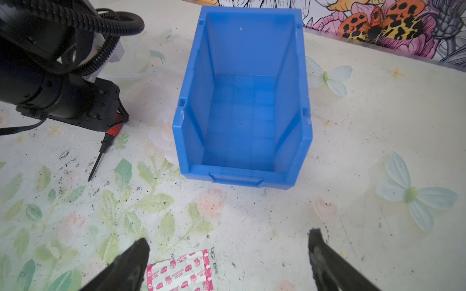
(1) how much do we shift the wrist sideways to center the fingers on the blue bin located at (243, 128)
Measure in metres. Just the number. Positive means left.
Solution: -0.031
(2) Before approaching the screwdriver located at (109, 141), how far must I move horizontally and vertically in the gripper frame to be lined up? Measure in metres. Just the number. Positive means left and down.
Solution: [0.214, 0.029]
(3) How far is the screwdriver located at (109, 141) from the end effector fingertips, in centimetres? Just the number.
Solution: 30.4
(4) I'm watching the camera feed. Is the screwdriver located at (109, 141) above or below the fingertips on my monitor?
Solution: above
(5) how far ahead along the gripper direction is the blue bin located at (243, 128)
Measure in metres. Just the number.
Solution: 0.227
